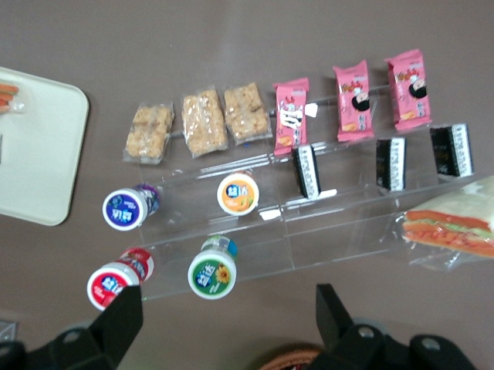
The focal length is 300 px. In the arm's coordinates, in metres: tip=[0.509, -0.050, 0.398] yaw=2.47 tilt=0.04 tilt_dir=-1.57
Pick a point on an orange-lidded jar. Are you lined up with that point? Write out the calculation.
Orange-lidded jar: at (238, 193)
Where the gripper would land: (248, 209)
Offset right in the picture ≈ -0.013 m
Offset up in the picture ≈ 0.021 m
Picture right, in the arm's axes = (cos(yaw), sin(yaw)) = (cos(2.47), sin(2.47)) = (-0.783, 0.622)
Picture up, in the arm's axes = (-sin(yaw), cos(yaw)) = (-0.622, -0.783)
Move = offset right × picture right + offset up × picture up = -0.013 × (-0.783, 0.622) + 0.021 × (-0.622, -0.783) = (-0.003, -0.025) m
Goal = tip + move = (0.509, -0.050) + (-0.003, -0.025) = (0.506, -0.075) m
Distance to move = √((-0.003)² + (-0.025)²) = 0.025 m
Lined up (within 0.02 m)? 0.025 ≥ 0.02, so no
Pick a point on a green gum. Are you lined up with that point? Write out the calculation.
Green gum: at (211, 277)
Where the gripper would land: (248, 209)
Offset right in the picture ≈ -0.043 m
Offset up in the picture ≈ -0.067 m
Picture right, in the arm's axes = (cos(yaw), sin(yaw)) = (cos(2.47), sin(2.47)) = (-0.783, 0.622)
Picture up, in the arm's axes = (-sin(yaw), cos(yaw)) = (-0.622, -0.783)
Move = offset right × picture right + offset up × picture up = -0.043 × (-0.783, 0.622) + (-0.067) × (-0.622, -0.783) = (0.075, 0.026) m
Goal = tip + move = (0.509, -0.050) + (0.075, 0.026) = (0.584, -0.024) m
Distance to move = √(0.075² + 0.026²) = 0.079 m
Lined up (within 0.02 m)? 0.079 ≥ 0.02, so no
